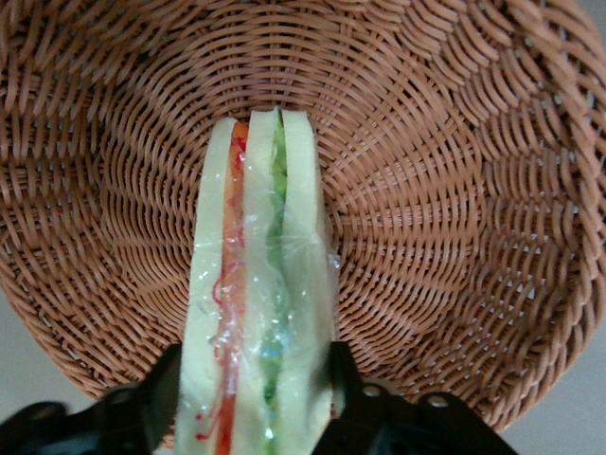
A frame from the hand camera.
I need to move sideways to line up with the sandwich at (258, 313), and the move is 0.6 cm to the left.
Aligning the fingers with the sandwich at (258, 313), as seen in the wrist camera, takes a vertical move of 2.7 cm up.
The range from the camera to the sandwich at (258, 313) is 13.5 cm.
